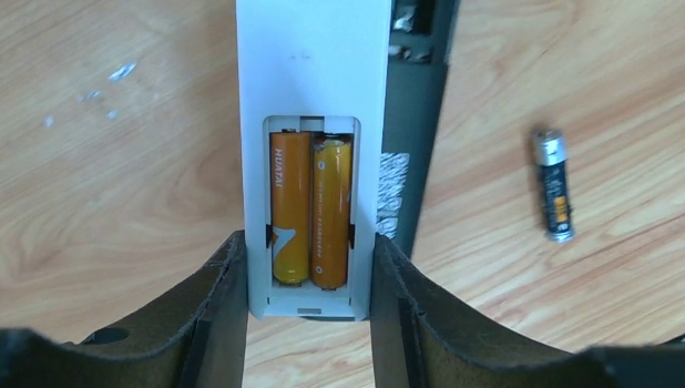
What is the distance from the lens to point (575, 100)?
16.7 cm

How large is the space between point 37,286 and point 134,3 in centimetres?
10.0

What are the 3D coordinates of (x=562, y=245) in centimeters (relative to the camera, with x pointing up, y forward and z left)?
(-2.0, 19.3, -8.6)

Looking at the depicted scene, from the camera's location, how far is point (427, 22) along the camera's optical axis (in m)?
0.136

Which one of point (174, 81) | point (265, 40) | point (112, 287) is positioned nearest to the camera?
point (265, 40)

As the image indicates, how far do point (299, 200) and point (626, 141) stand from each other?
0.126 m

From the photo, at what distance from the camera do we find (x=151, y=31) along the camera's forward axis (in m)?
0.131

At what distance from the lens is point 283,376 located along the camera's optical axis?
0.194 metres

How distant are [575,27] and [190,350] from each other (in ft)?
0.497

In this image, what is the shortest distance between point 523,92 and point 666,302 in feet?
0.419

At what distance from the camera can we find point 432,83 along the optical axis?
143 mm

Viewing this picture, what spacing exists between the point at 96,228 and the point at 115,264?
0.014 metres

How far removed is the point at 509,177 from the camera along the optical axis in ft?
0.573

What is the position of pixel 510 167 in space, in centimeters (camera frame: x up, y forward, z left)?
(0.9, 17.3, -5.9)

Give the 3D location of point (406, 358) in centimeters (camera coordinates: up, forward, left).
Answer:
(-2.9, 8.5, -1.1)

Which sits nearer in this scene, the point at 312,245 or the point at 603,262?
the point at 312,245

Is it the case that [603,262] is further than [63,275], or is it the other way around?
[603,262]

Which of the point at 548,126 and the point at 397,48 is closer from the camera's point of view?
the point at 397,48

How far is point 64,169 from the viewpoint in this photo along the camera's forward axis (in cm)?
14.3

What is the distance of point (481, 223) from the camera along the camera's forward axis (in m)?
0.181

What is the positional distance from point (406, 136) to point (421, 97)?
13 mm

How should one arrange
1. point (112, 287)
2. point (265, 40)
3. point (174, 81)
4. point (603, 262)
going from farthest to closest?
point (603, 262) → point (112, 287) → point (174, 81) → point (265, 40)

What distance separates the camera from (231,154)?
151 mm
